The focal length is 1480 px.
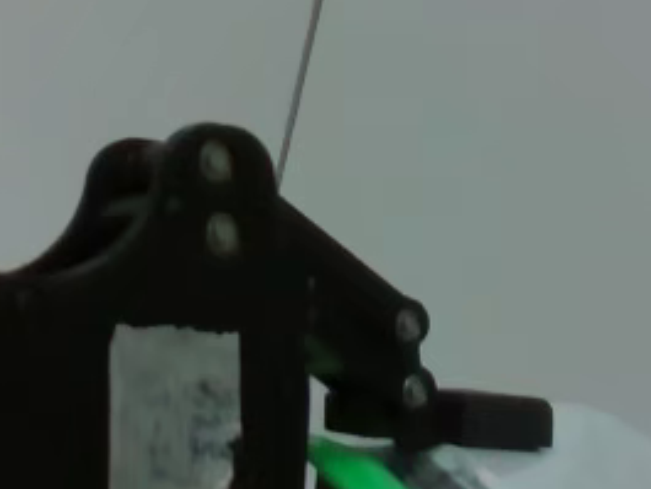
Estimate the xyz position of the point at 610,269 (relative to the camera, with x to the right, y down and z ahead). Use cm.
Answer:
(9.2, 0.8, 49.3)

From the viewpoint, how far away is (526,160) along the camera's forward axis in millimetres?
513

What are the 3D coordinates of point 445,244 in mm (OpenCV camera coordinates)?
(43, 0, 534)

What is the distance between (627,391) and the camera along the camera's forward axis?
0.490 m

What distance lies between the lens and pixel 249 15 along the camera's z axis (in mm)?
595

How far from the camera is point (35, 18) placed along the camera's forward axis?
0.678 metres

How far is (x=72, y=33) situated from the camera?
26.07 inches

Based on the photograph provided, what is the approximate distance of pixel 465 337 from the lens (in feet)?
1.737

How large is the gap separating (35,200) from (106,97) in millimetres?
66

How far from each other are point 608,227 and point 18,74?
0.312 metres

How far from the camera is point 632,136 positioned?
0.489 m

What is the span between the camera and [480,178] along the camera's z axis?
525 mm

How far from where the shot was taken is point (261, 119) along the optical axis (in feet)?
1.939

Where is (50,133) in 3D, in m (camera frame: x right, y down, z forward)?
(-0.126, -0.051, 0.672)
